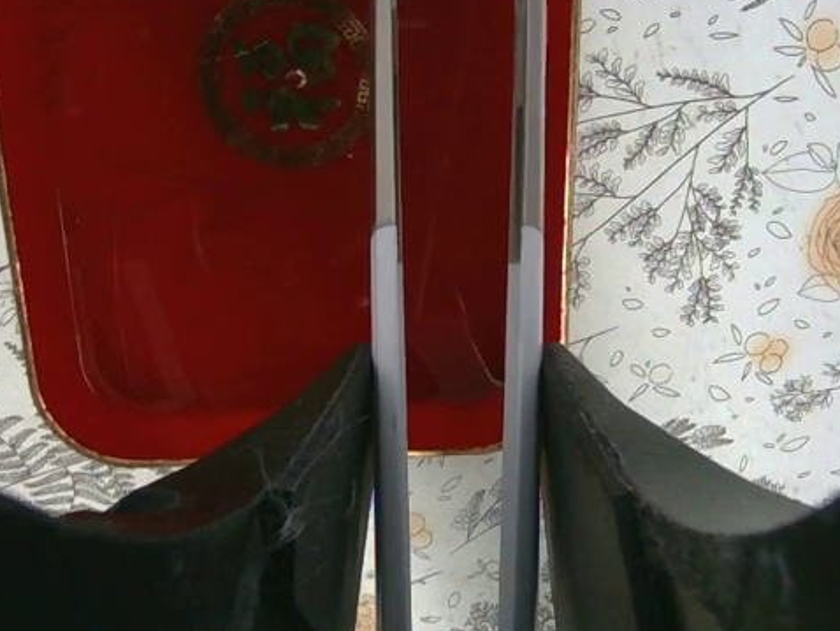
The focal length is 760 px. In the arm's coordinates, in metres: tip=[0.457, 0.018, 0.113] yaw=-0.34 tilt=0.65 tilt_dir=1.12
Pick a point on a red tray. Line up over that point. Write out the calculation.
Red tray: pixel (166, 294)
Spot straight below the gripper: (432, 250)
Error right in the picture ≈ -0.087 m
Error up in the picture ≈ -0.014 m
Picture right, in the arm's axes = (cos(yaw), sin(yaw)) = (cos(-0.34), sin(-0.34)) = (0.943, -0.333)
Picture up, in the arm's axes = (-sin(yaw), cos(yaw)) = (0.333, 0.943)
Move = error right × picture right + error up × picture up = -0.087 × (0.943, -0.333) + (-0.014) × (0.333, 0.943) = (-0.087, 0.016) m
Target = tip + move = (0.457, 0.018) + (-0.087, 0.016) = (0.370, 0.034) m
Distance to move = √((-0.087)² + 0.016²) = 0.088 m
Lined up before the move (within 0.02 m)? 0.088 ≥ 0.02, so no
